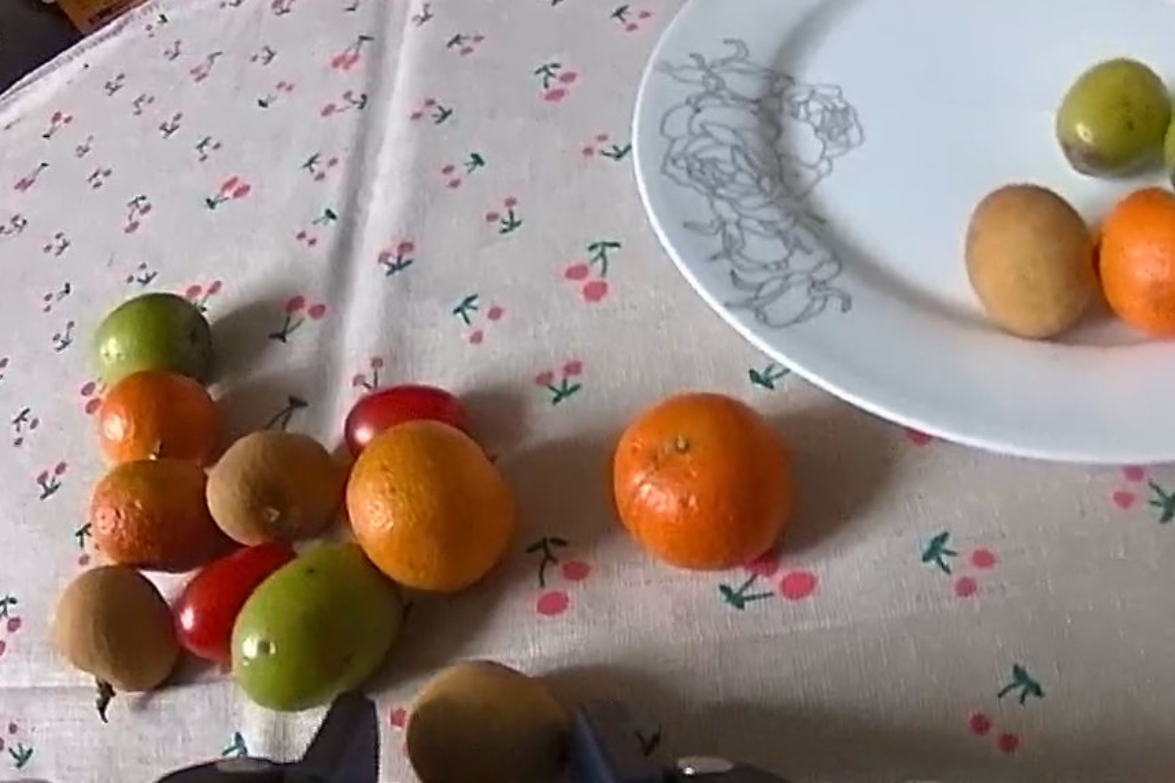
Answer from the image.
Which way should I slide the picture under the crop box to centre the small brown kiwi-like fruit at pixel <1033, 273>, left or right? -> left
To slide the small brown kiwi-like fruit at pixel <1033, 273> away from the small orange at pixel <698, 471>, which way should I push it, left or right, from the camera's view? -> right
